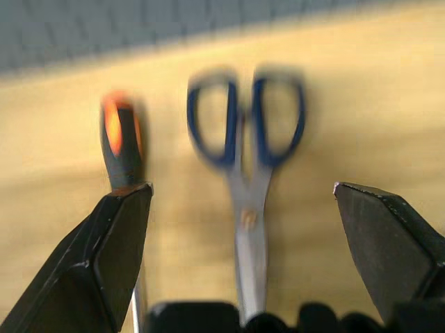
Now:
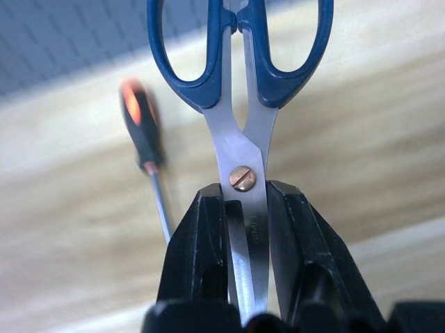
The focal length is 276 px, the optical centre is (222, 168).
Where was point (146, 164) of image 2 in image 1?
hidden
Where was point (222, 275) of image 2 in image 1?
on the gripper
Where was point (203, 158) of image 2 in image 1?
[195, 209]
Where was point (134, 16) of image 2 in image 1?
[131, 6]
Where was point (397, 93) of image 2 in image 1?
out of view
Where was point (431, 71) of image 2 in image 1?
out of view
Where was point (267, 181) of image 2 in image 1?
on the gripper
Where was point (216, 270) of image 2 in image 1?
on the gripper
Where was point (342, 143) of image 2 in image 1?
hidden
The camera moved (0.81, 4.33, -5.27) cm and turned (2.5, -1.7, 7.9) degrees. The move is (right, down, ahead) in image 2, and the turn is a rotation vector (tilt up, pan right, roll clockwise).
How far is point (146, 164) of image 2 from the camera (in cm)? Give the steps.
In image 1: hidden, so can't triangulate
Estimated depth: about 21.9 cm
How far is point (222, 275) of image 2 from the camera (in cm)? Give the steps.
In image 1: it moves with the camera, so can't triangulate
Estimated depth: about 6.6 cm
